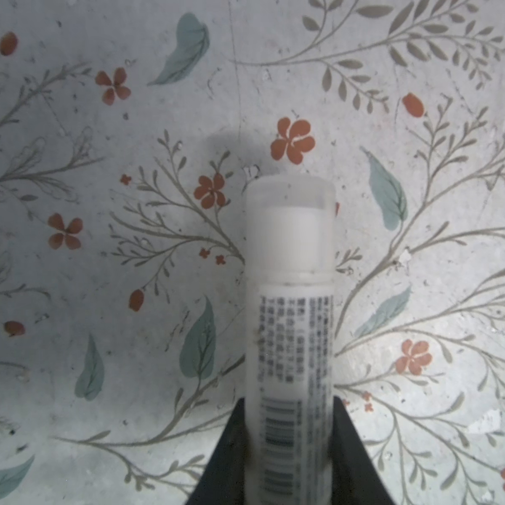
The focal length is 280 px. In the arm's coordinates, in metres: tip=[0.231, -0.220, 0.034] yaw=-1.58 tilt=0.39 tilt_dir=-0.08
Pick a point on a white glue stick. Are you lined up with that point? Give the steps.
White glue stick: at (285, 486)
Spot straight below the gripper: (285, 417)
Offset right in the picture ≈ -0.001 m
Offset up in the picture ≈ 0.001 m
Picture right, in the arm's axes = (cos(yaw), sin(yaw)) = (cos(-1.58), sin(-1.58)) = (-0.009, -1.000)
Picture up, in the arm's axes = (-sin(yaw), cos(yaw)) = (1.000, -0.009)
Move = offset right · picture right + offset up · picture up = -0.001 · (-0.009, -1.000) + 0.001 · (1.000, -0.009) = (0.001, 0.001) m
Goal = tip + move = (0.231, -0.220) + (0.001, 0.001) = (0.232, -0.219) m
Length of the move = √(0.001² + 0.001²) = 0.001 m
Lined up (within 0.02 m)? 0.001 < 0.02, so yes
